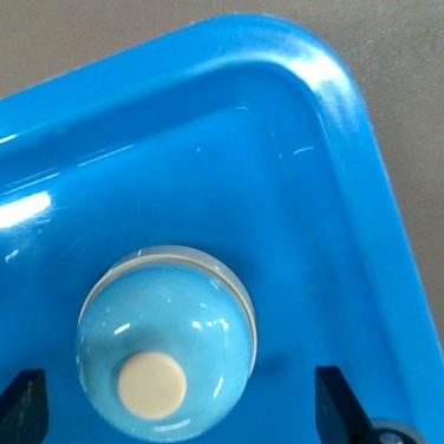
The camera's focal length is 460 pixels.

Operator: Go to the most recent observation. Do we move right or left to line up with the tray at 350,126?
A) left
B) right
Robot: B) right
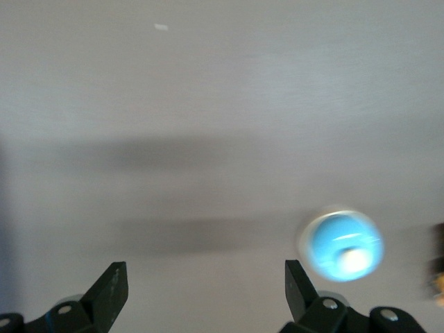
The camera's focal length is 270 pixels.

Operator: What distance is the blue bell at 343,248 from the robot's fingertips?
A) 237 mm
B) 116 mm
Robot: B) 116 mm
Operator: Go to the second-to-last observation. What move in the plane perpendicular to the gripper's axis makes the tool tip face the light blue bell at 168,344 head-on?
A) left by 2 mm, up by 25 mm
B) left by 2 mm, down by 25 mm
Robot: A) left by 2 mm, up by 25 mm
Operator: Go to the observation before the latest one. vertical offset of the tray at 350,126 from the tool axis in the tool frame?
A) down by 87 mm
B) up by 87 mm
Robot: B) up by 87 mm
